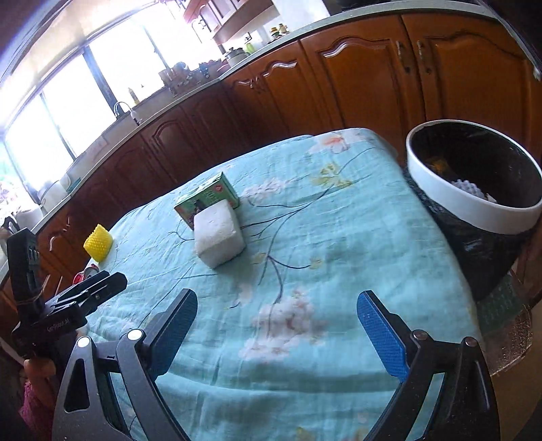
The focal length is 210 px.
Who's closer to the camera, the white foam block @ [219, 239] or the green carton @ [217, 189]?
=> white foam block
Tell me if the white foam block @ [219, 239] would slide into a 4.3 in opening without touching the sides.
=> yes
